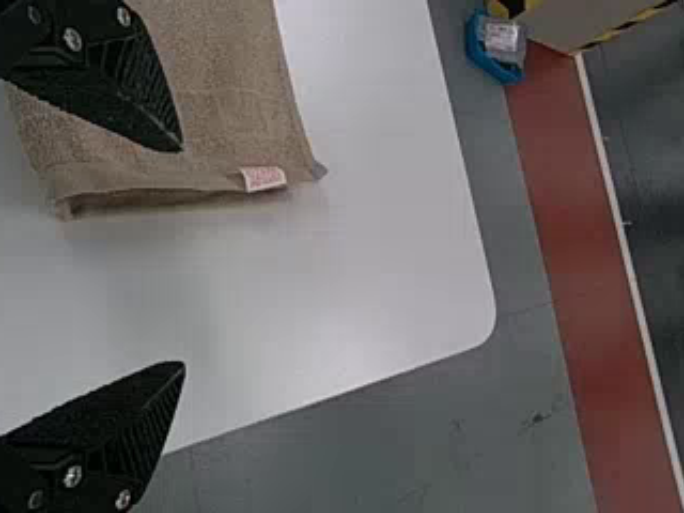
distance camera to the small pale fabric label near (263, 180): 31.5 cm
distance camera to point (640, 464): 215.6 cm
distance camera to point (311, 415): 121.4 cm
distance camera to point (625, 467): 207.2 cm
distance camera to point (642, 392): 230.9 cm
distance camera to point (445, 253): 40.9 cm
